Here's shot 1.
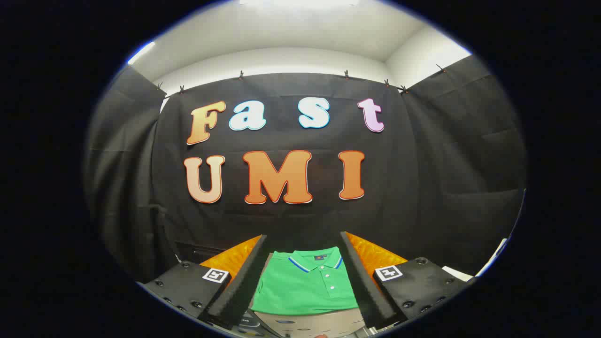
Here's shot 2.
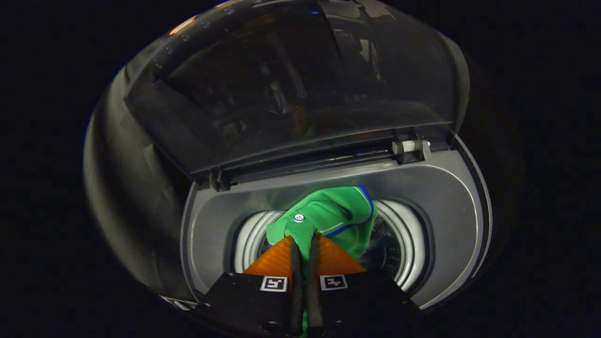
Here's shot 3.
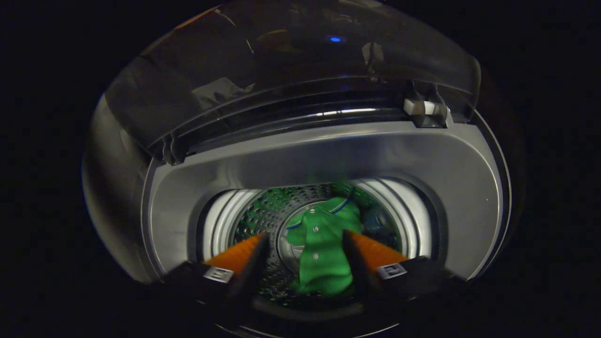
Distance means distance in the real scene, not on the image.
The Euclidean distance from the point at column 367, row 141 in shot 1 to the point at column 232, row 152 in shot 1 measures 83 cm.
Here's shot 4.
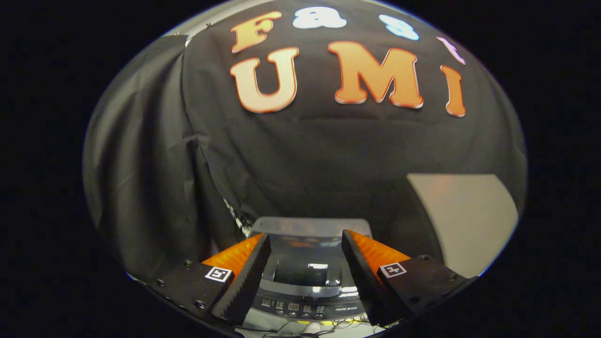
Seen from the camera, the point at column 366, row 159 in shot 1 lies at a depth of 89 cm.
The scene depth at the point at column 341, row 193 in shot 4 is 74 cm.
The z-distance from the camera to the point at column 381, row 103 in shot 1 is 94 cm.
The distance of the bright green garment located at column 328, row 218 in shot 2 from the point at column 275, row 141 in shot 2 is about 11 cm.
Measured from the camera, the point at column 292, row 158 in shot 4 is 68 cm away.
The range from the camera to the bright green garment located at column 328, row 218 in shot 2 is 14 cm.
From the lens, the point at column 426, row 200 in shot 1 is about 84 cm away.
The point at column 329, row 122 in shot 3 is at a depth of 10 cm.
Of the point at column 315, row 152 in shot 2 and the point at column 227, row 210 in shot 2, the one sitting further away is the point at column 227, row 210 in shot 2.
